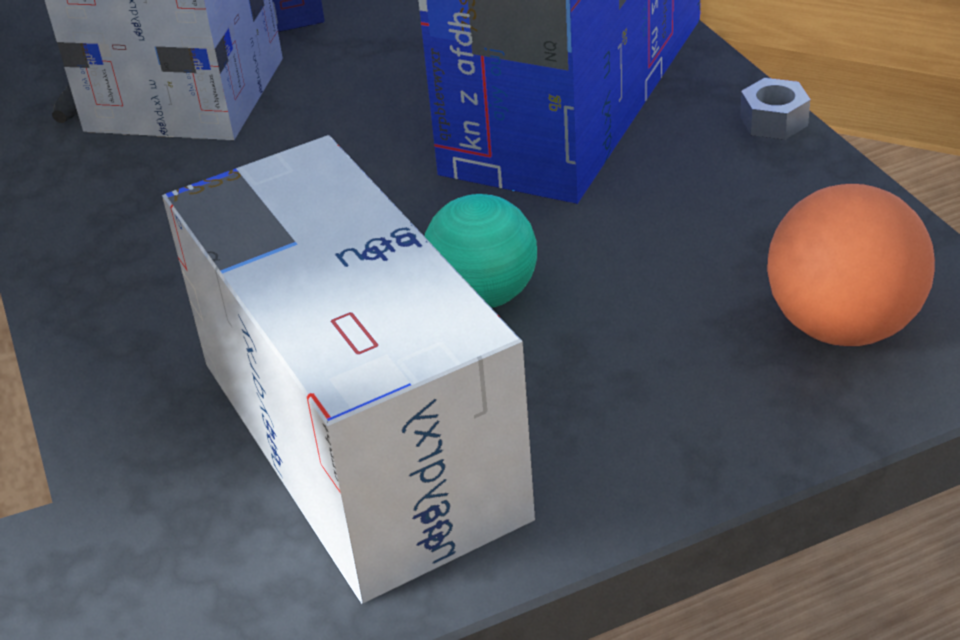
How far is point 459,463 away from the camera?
0.431 m

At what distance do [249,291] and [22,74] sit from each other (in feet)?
1.081

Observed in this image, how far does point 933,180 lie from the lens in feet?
6.907

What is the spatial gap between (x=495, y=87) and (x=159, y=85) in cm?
16.1

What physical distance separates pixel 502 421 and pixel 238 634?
0.340 ft

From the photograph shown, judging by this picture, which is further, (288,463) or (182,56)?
(182,56)

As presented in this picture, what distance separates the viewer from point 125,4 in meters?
0.614

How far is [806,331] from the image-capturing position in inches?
19.90

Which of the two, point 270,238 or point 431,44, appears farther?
point 431,44

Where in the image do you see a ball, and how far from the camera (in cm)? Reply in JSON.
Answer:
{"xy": [486, 245], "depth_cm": 51.9}

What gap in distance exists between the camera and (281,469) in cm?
47.9

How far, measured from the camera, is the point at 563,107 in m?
0.566

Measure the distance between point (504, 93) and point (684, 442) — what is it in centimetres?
16.8

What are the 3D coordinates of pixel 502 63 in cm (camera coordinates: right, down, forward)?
(0.9, -10.0, 56.6)

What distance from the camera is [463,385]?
1.356 ft

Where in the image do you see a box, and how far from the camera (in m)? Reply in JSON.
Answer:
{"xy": [357, 363], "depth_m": 0.412}

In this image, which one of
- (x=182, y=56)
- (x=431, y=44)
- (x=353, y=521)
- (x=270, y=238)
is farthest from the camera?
(x=182, y=56)

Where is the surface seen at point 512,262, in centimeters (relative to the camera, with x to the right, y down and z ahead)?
(1.2, -2.1, 52.3)

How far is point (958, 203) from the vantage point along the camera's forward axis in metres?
2.059
